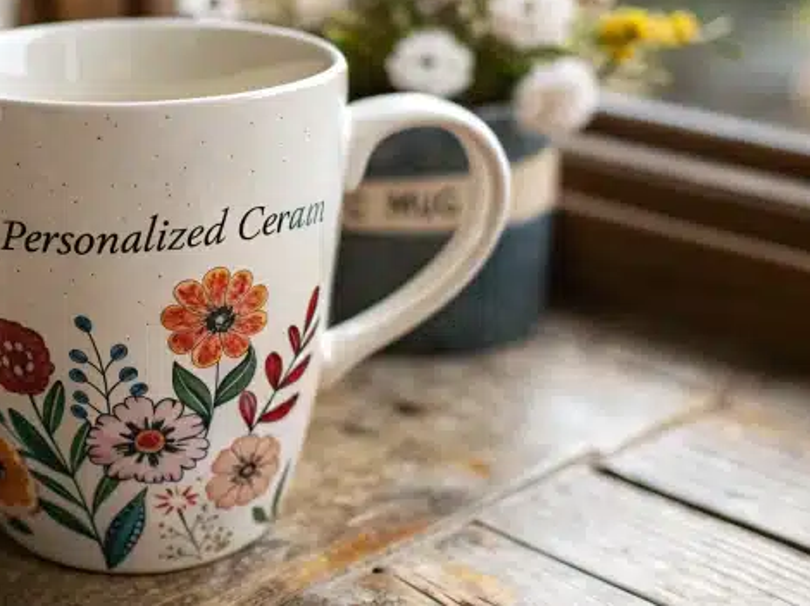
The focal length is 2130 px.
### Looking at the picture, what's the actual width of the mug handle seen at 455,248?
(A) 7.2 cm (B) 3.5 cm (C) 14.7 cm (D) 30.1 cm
B

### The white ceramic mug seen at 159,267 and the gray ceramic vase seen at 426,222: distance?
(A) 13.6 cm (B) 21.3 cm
A

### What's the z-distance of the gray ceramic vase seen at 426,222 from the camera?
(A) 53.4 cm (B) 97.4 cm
A

